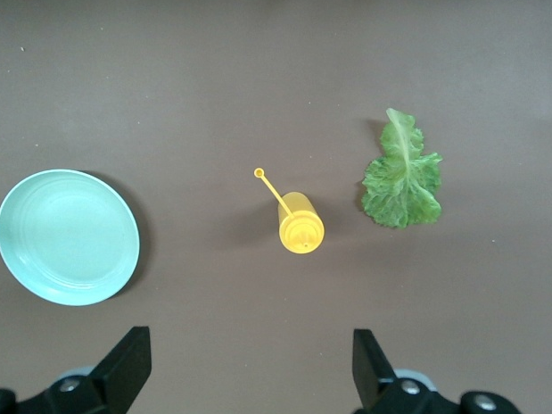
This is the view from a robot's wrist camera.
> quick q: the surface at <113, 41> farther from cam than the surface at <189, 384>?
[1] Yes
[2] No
2
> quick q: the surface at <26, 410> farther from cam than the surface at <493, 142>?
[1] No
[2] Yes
1
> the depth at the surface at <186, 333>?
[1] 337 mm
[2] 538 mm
2
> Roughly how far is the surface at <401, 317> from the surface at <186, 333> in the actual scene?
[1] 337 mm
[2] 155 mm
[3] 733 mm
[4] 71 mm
1
